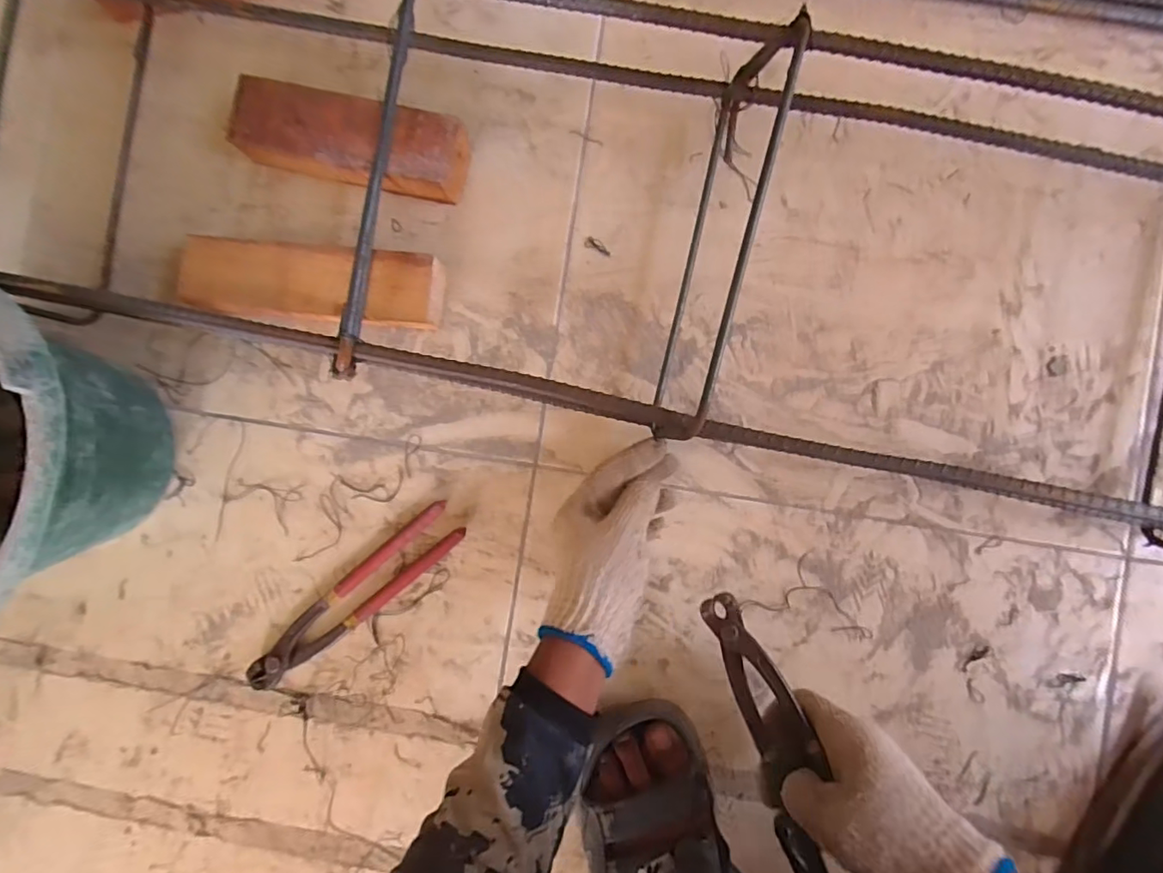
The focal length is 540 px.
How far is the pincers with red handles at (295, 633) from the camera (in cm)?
48.1
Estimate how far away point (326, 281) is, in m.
0.457
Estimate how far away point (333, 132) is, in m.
0.459
